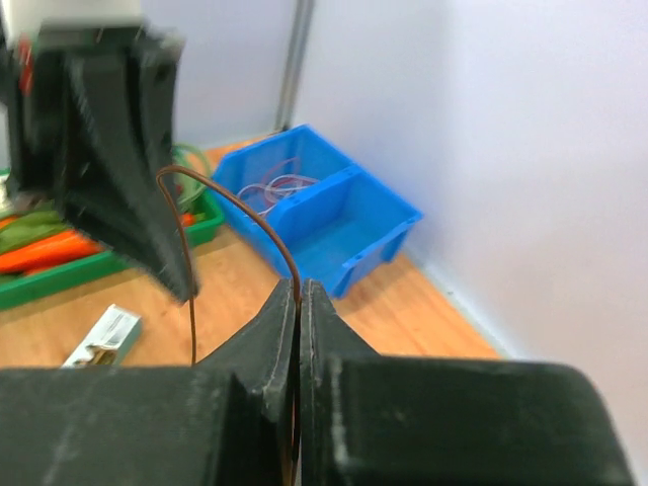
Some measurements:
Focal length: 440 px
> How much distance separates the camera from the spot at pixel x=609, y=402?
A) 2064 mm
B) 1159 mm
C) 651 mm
C) 651 mm
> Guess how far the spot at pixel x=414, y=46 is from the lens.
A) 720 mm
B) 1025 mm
A) 720 mm
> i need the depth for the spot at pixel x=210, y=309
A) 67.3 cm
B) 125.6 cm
A) 67.3 cm
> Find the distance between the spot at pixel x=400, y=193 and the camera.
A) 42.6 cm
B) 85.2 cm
B) 85.2 cm
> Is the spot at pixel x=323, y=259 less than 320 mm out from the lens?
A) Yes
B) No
B) No
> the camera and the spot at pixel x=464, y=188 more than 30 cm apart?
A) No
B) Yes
B) Yes
